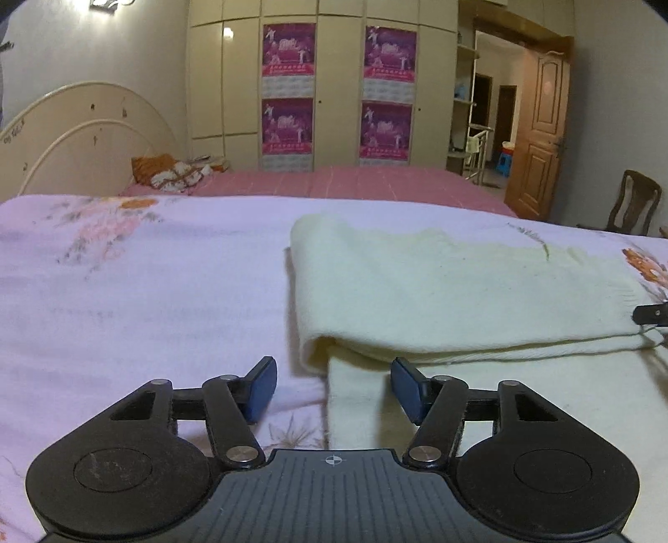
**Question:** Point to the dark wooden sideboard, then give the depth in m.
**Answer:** No dark wooden sideboard visible

**Question:** Is there a wardrobe in view?
**Answer:** Yep

**Question:** distance from camera to the surface at (548, 159)?
**Answer:** About 2.15 meters

**Question:** floral sheet visible?
**Answer:** Yep

**Question:** Estimate how far the surface at (580, 209) lies from the open wooden door at (538, 138) in the physical scene.
**Answer:** About 0.79 meters

